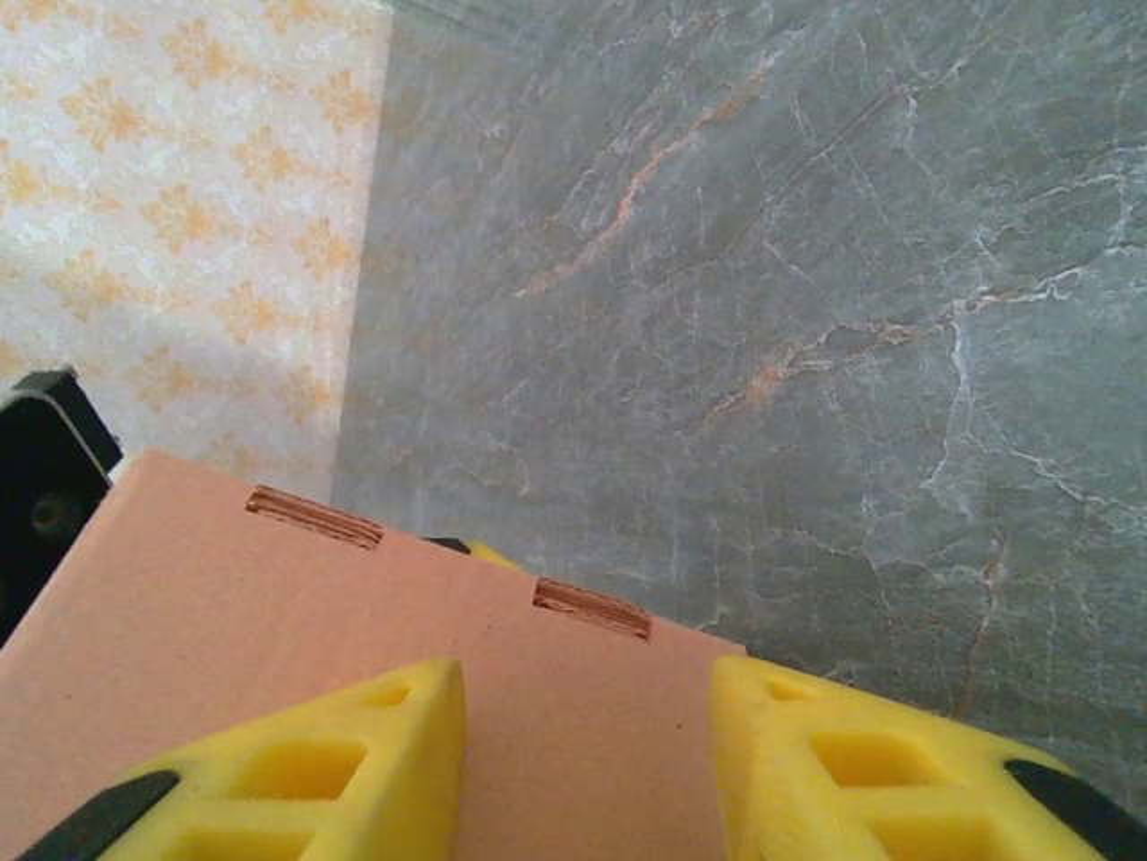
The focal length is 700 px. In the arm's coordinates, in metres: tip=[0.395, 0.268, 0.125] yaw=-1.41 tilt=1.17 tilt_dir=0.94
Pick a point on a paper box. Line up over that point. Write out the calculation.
Paper box: pixel (269, 592)
Where the gripper would land: (1010, 657)
Gap right in the picture ≈ -0.023 m
Gap up in the picture ≈ 0.013 m
Picture right, in the arm's axes = (cos(yaw), sin(yaw)) = (cos(-1.41), sin(-1.41)) = (0.160, -0.987)
Picture up, in the arm's axes = (-sin(yaw), cos(yaw)) = (0.987, 0.160)
Move = gap right * picture right + gap up * picture up = -0.023 * (0.160, -0.987) + 0.013 * (0.987, 0.160) = (0.009, 0.025) m
Goal = tip + move = (0.395, 0.268) + (0.009, 0.025) = (0.404, 0.293) m
Distance to move = sqrt(0.009^2 + 0.025^2) = 0.027 m
Lined up before the move (within 0.02 m)? 0.027 >= 0.02, so no
